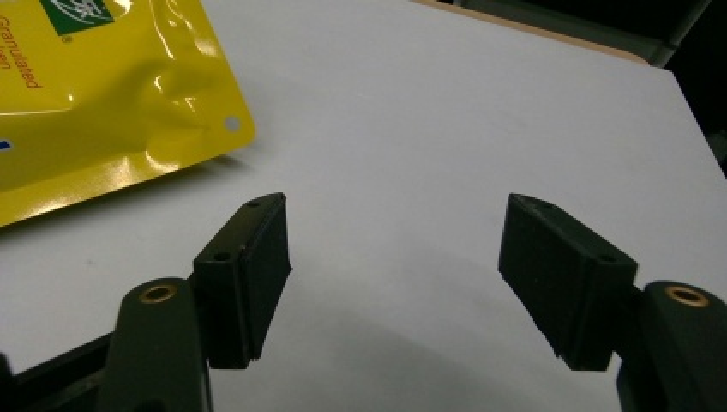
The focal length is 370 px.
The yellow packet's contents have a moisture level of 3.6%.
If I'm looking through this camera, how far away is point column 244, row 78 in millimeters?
217
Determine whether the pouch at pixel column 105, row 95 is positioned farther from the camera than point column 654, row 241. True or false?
false
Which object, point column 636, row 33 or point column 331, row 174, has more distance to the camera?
point column 636, row 33
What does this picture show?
A robot gripper's two black jaws are open above a pale tabletop, with part of a shiny yellow packet lying at the upper left.
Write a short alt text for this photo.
Open black gripper jaws over a white table near a glossy yellow packet.
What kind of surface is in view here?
It is a plain, smooth white or light grey tabletop.
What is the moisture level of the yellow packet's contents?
The moisture level is 3.6%.
